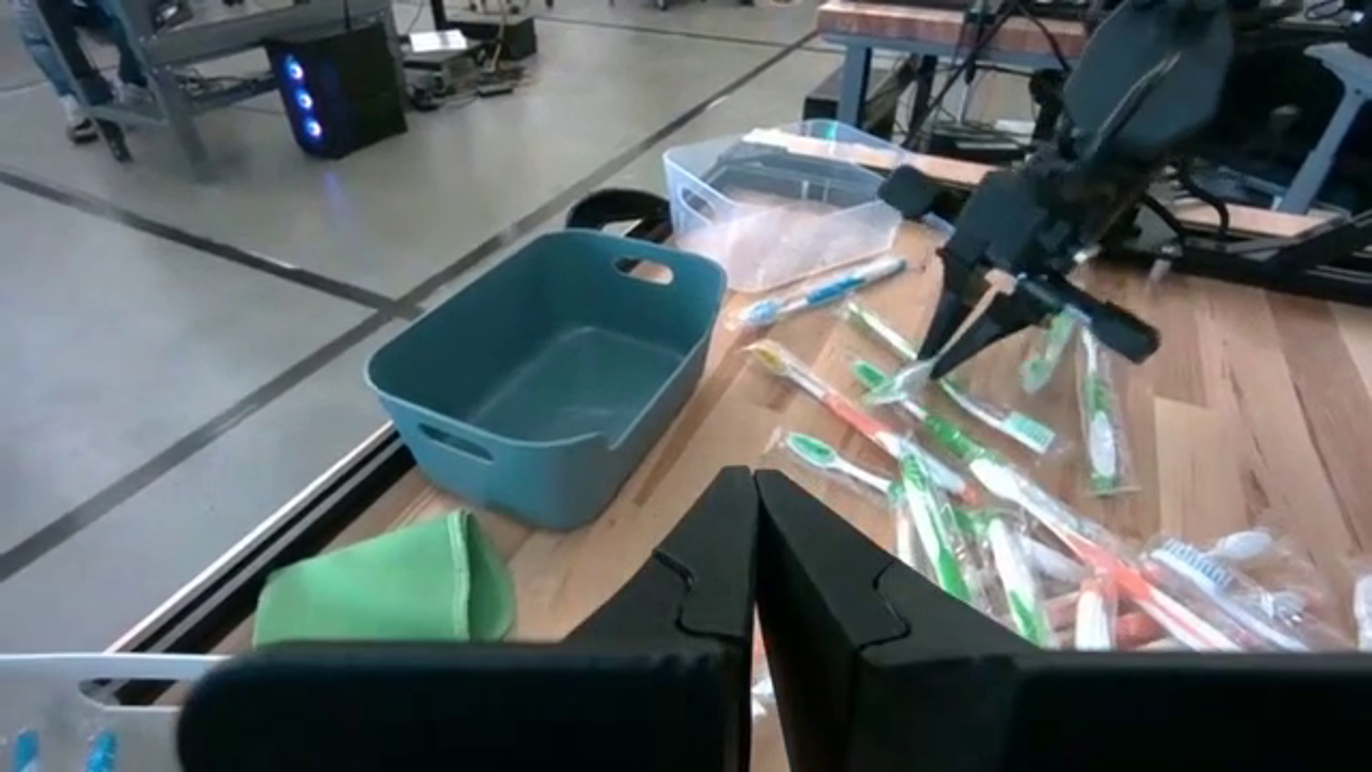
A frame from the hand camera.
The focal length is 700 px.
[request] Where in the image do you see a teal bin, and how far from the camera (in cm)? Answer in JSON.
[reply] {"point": [545, 367], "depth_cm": 49.4}
